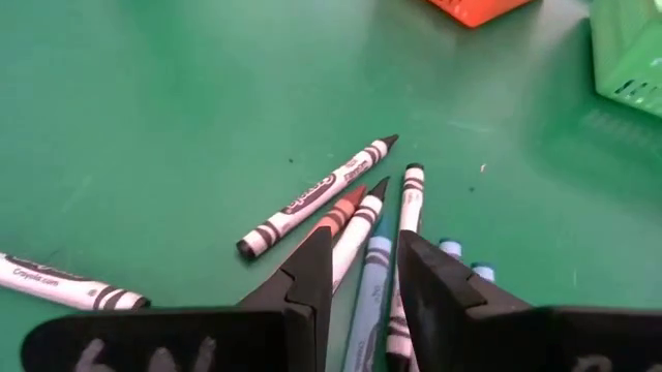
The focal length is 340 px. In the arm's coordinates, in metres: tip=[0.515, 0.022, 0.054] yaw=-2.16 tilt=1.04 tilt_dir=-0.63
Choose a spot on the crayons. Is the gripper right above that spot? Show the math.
Crayons: at (356, 223)
Where the gripper would land: (357, 272)
Offset right in the picture ≈ -0.001 m
Offset up in the picture ≈ 0.019 m
Picture right, in the arm's axes = (cos(yaw), sin(yaw)) = (cos(-2.16), sin(-2.16)) = (-0.556, -0.831)
Picture up, in the arm's axes = (-sin(yaw), cos(yaw)) = (0.831, -0.556)
Move = offset right · picture right + offset up · picture up = -0.001 · (-0.556, -0.831) + 0.019 · (0.831, -0.556) = (0.016, -0.010) m
Goal = tip + move = (0.515, 0.022) + (0.016, -0.010) = (0.531, 0.012) m
Length of the move = √(0.016² + (-0.010)²) = 0.019 m
Lined up (within 0.02 m)? 0.019 < 0.02, so yes
